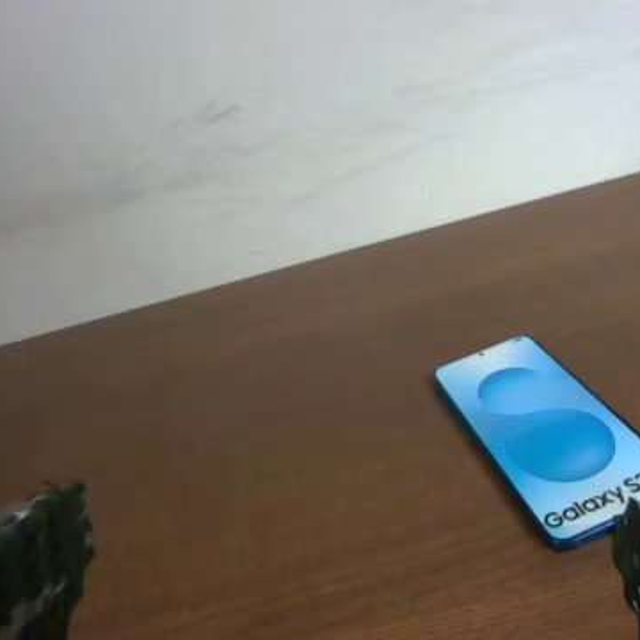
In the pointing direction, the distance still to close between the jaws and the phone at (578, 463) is 0.167 m.
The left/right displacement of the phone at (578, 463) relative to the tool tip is 0.113 m to the right.
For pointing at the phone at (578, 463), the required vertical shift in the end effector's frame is down.
